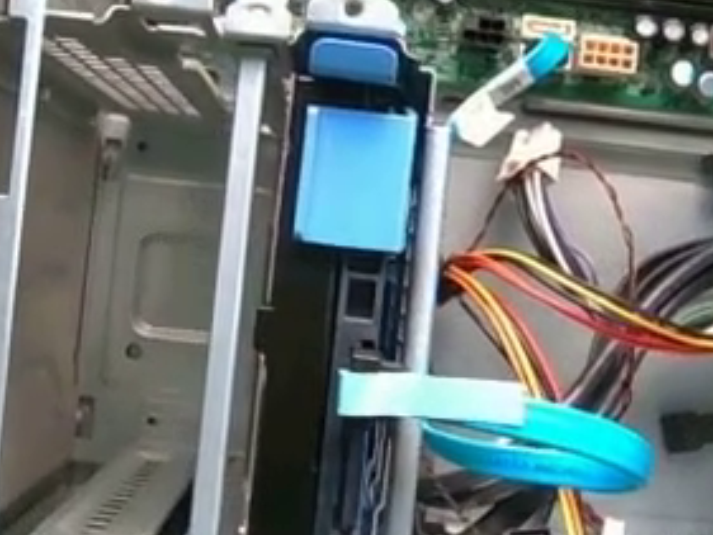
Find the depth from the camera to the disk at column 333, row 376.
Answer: The disk at column 333, row 376 sits about 19.8 centimetres away.
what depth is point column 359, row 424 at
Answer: It's 19.9 centimetres away.
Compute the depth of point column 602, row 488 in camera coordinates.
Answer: Approximately 22.9 centimetres.
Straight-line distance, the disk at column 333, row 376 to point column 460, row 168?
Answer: Best guess: 16.6 centimetres.
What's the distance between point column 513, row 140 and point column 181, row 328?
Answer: Approximately 13.2 centimetres.
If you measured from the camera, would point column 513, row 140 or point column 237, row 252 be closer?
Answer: Point column 237, row 252 is closest.
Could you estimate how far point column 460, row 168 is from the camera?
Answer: Looks like 34.9 centimetres.
